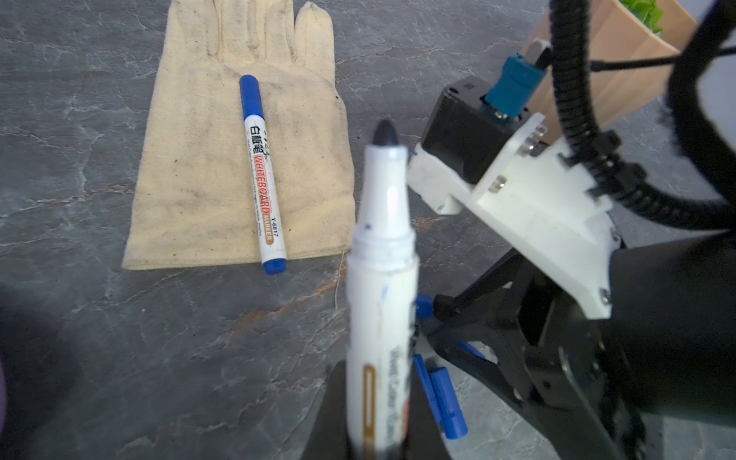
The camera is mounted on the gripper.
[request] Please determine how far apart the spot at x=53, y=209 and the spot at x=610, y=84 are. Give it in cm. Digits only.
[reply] 40
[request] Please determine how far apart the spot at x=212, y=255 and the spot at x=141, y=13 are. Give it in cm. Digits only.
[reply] 20
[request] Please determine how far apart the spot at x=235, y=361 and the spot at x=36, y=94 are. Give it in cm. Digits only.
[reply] 20
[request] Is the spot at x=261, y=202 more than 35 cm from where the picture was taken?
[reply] no
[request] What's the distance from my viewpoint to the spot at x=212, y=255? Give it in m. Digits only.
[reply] 0.17
